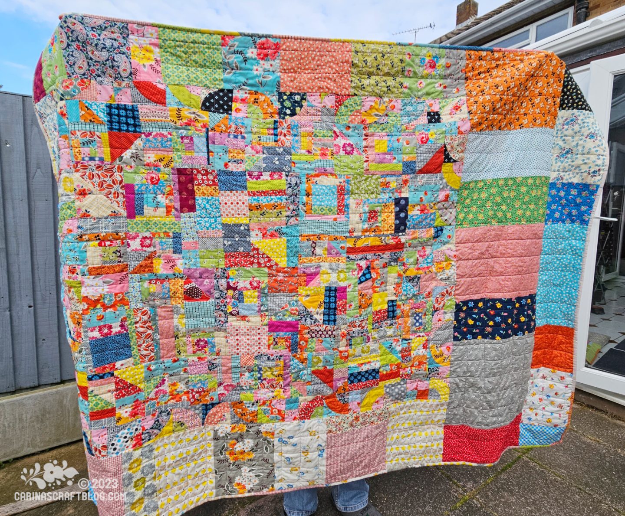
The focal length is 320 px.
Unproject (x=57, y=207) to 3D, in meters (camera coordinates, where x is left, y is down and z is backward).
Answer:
(1.45, -0.29, -1.83)

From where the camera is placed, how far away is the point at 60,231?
97 cm

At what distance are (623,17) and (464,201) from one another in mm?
1836

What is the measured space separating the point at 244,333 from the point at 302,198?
1.72ft

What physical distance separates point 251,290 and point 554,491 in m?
1.74

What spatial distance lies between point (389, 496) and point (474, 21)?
5.31m

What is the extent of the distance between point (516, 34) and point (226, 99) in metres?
4.82

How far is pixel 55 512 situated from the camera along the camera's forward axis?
1.44 meters

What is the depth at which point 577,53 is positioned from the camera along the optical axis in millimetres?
2201

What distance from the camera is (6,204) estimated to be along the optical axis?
5.48 ft

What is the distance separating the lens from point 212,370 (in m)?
1.14

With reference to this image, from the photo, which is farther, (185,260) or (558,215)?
(558,215)

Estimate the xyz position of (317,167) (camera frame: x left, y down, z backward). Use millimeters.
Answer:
(-18, -320, -1132)

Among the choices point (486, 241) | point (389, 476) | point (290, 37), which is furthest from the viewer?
point (389, 476)

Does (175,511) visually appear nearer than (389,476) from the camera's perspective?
Yes

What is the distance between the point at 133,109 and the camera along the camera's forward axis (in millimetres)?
978

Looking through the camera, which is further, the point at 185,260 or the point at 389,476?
the point at 389,476

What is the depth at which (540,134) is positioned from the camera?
4.12ft

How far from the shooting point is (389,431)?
1.31 m

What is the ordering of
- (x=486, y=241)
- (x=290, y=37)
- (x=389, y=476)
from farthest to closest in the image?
(x=389, y=476)
(x=486, y=241)
(x=290, y=37)

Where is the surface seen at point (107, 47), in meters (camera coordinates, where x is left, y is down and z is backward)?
(0.60, -0.61, -0.94)

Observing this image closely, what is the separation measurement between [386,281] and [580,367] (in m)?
2.00

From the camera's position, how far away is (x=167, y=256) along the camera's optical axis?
1.06 m
